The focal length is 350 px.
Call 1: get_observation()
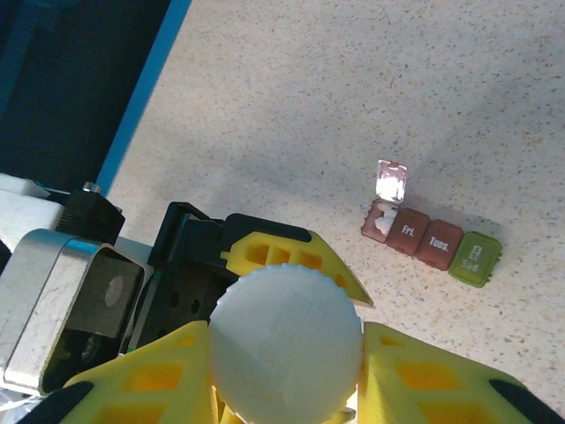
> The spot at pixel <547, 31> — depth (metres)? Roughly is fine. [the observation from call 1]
0.30
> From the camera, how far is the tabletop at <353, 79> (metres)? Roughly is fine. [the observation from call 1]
0.39
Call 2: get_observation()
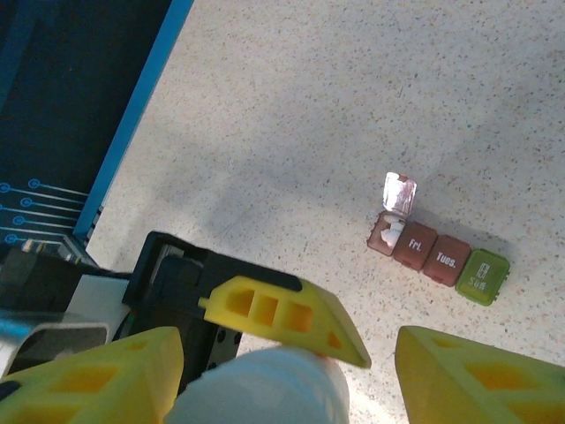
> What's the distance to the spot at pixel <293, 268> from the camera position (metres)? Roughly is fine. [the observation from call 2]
0.39
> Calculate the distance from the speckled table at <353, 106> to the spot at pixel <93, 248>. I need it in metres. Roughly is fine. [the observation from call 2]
0.52
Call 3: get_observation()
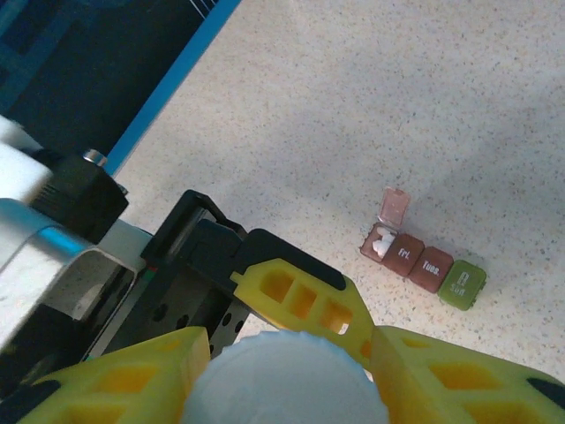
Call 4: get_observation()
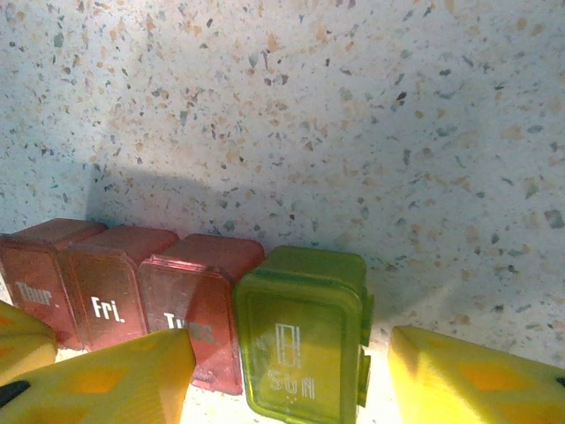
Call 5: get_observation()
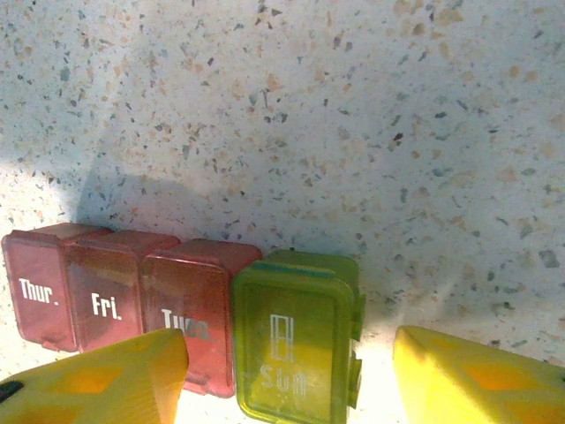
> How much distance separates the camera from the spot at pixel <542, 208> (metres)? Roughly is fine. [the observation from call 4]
0.08
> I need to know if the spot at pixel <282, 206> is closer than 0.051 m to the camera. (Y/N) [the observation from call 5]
N.
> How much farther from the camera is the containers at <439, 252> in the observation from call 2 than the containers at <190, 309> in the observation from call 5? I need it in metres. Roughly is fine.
0.20
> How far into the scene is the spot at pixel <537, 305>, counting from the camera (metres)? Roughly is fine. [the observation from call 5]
0.08
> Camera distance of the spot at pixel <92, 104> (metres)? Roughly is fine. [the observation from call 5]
0.12
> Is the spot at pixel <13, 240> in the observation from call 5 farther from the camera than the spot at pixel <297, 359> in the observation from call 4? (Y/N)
Y.
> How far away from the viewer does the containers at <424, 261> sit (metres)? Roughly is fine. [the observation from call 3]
0.33
